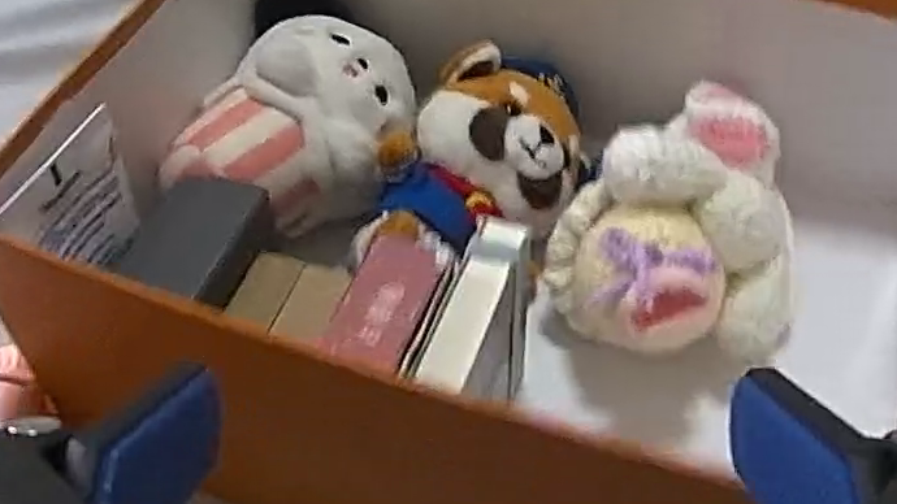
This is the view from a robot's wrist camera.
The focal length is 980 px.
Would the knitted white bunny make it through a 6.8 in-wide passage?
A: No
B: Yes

B: Yes

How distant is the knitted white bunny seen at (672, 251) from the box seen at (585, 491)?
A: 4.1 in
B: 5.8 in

A: 4.1 in

